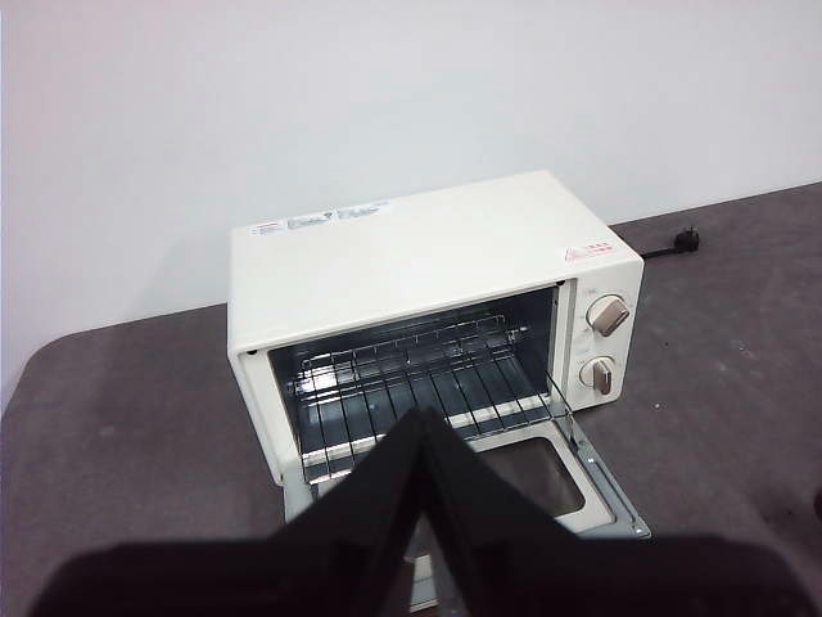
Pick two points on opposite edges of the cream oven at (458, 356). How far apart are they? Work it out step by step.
True size ≈ 36.7 cm
Opposite edges: (230, 361), (627, 353)
Size in pixels = sqrt((627 - 230)^2 + (361 - 353)^2) = 397 px
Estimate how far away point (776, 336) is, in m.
0.71
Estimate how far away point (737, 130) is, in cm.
90.7
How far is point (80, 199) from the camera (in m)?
0.73
